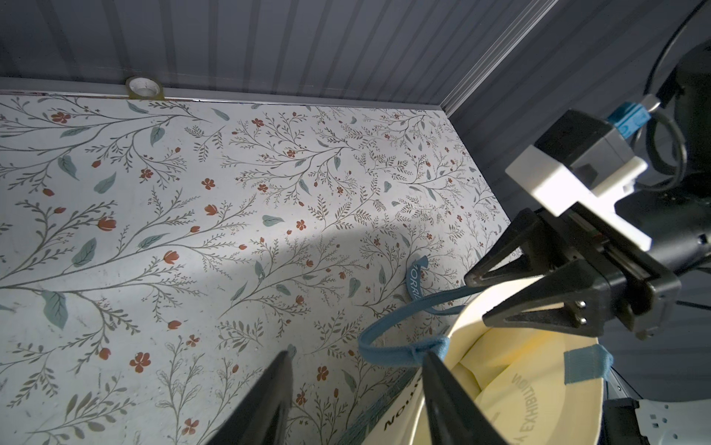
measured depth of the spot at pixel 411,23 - 51.3 cm
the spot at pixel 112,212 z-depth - 29.3 cm
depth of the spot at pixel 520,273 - 20.7 cm
